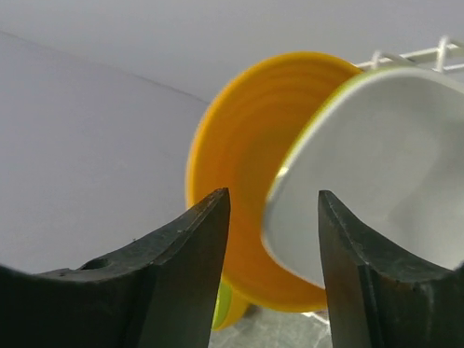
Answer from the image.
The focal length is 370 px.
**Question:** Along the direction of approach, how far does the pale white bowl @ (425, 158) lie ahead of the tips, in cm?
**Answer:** 1.9 cm

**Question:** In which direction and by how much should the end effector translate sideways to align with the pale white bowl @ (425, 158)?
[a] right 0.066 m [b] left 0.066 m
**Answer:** a

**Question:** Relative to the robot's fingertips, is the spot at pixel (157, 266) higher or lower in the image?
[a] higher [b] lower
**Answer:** b

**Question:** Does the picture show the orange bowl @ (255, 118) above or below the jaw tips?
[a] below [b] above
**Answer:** b

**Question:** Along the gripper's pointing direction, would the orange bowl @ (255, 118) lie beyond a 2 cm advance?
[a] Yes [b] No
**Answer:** a

